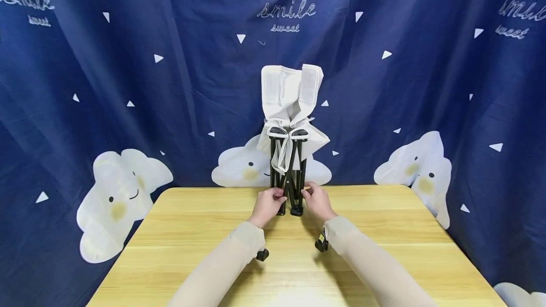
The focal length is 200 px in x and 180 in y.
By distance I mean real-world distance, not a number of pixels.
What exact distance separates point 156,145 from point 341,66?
0.688 meters

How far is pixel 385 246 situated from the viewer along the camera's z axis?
580 millimetres

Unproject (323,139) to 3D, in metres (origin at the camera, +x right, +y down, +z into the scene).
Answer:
(0.138, -0.044, 0.557)

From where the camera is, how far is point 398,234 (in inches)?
24.32

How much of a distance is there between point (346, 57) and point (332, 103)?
0.489 feet

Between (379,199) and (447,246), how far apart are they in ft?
0.764

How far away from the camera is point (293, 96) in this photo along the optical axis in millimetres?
563

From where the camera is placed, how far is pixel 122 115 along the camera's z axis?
0.668 meters

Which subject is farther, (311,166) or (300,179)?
(311,166)

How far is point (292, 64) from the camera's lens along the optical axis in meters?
0.575

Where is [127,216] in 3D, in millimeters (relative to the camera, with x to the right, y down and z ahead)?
(-463, 223, 657)

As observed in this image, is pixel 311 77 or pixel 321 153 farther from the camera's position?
pixel 321 153

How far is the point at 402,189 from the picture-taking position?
2.623 feet

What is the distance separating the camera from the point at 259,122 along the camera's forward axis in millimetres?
674

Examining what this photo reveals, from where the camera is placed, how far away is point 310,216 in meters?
0.697

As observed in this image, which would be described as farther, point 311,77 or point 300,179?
point 300,179

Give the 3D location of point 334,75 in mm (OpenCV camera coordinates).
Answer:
(184, -258, 602)

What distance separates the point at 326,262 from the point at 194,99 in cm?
66.0

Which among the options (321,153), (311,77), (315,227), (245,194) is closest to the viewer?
(311,77)

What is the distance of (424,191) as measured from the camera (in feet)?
2.399

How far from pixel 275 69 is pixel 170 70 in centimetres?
31.4

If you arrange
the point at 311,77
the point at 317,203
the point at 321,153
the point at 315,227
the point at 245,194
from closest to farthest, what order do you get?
the point at 311,77
the point at 317,203
the point at 315,227
the point at 321,153
the point at 245,194

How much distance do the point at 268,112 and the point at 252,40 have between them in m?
0.217
